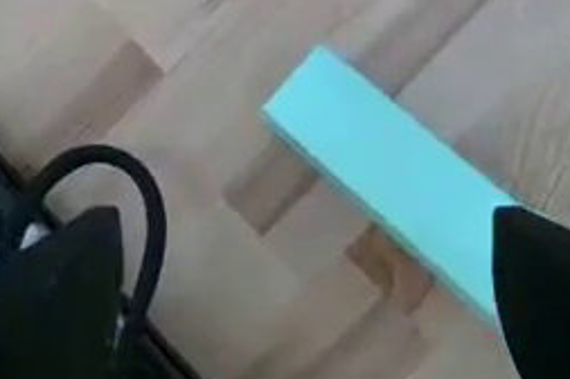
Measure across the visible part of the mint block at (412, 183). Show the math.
True size ~ 2.8 cm
Edge pixels: (379, 222), (447, 144)
Size in the image = sqrt((447 - 379)**2 + (222 - 144)**2) = 103 px
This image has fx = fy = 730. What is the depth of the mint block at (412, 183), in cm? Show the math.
Distance from the camera = focal length * true size / size in the image = 730 * 2.8 / 103 = 19.8 cm
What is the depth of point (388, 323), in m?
0.243
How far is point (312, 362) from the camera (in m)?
0.246
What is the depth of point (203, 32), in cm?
25.8
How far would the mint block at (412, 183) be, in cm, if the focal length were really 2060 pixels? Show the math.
Distance from the camera = focal length * true size / size in the image = 2060 * 2.8 / 103 = 56.0 cm
